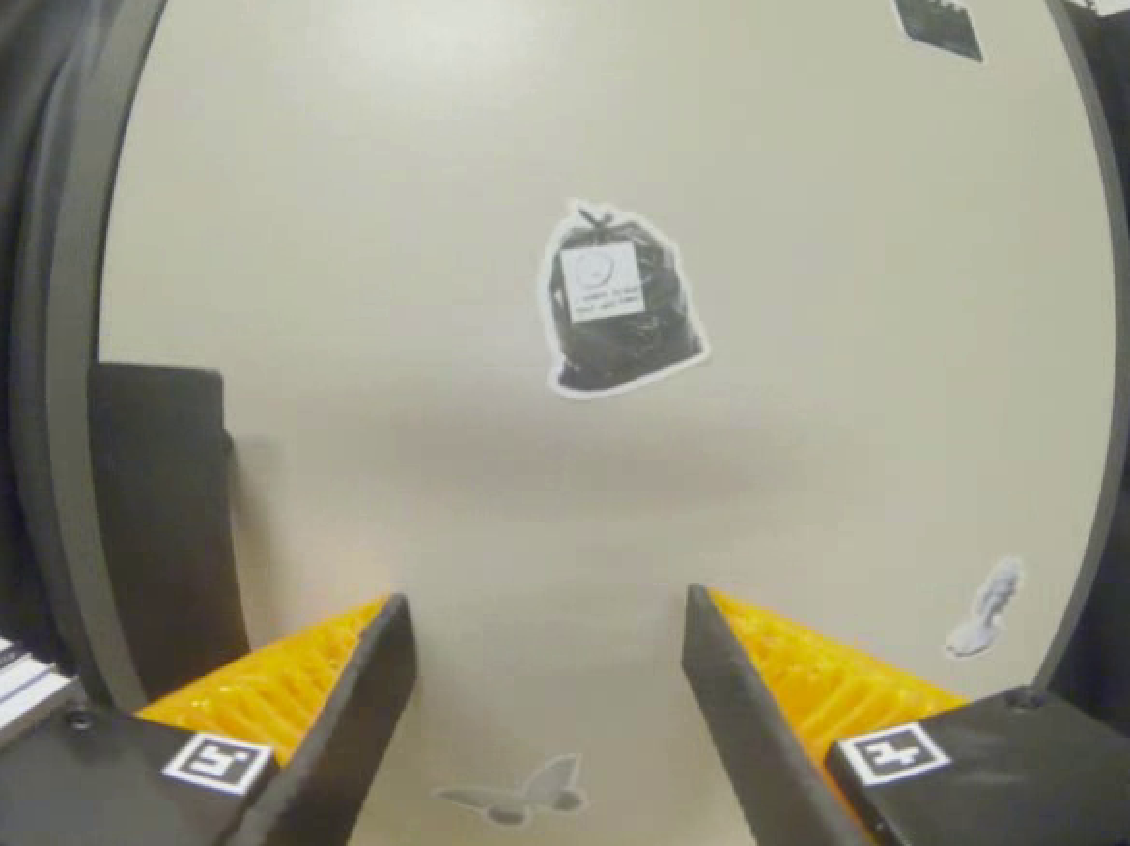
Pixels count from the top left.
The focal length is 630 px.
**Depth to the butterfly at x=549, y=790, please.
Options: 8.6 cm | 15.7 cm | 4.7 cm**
15.7 cm

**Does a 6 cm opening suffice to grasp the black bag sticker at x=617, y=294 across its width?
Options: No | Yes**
Yes

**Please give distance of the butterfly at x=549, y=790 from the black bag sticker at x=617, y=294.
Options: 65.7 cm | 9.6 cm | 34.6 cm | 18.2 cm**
18.2 cm

